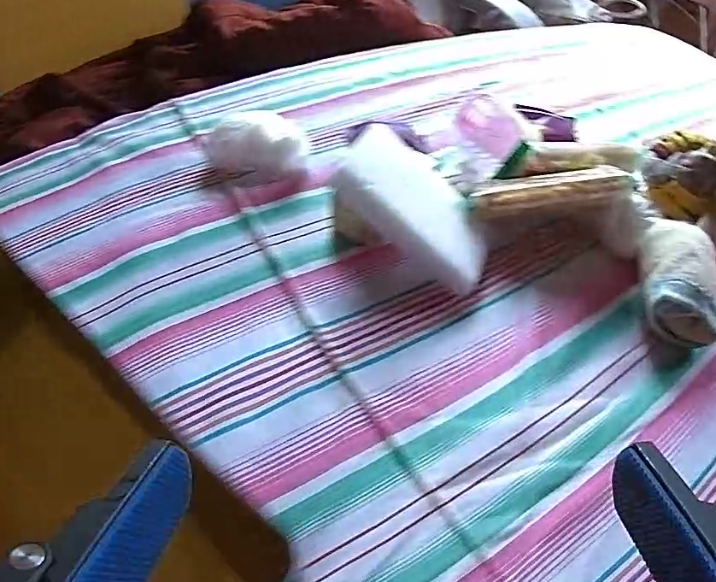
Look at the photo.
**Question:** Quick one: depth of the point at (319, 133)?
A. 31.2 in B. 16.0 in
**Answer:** B

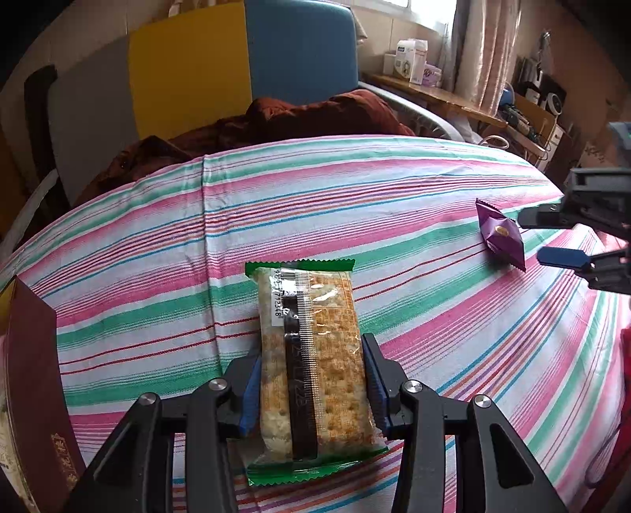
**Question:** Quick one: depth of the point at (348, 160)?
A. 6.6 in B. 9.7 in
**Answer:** B

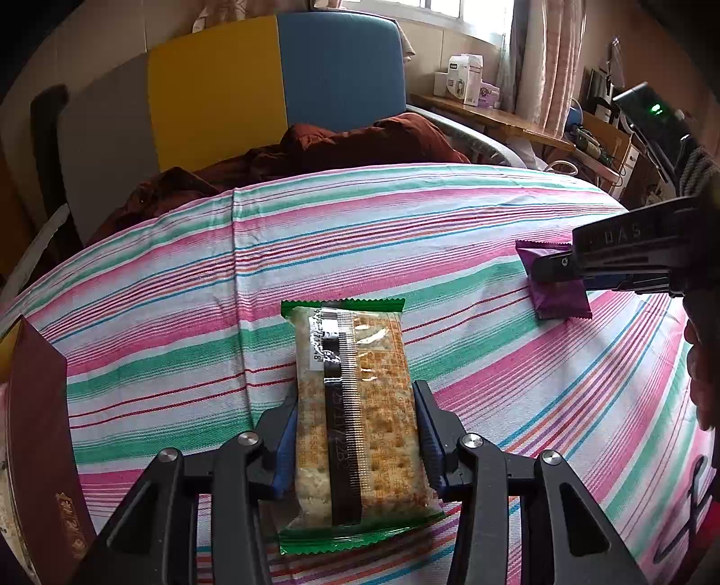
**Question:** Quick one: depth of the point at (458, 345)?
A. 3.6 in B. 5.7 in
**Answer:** B

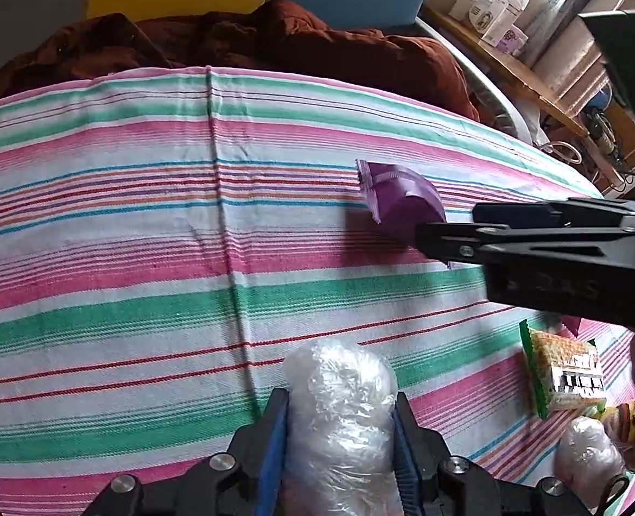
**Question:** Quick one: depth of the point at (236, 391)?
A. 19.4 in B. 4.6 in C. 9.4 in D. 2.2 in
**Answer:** B

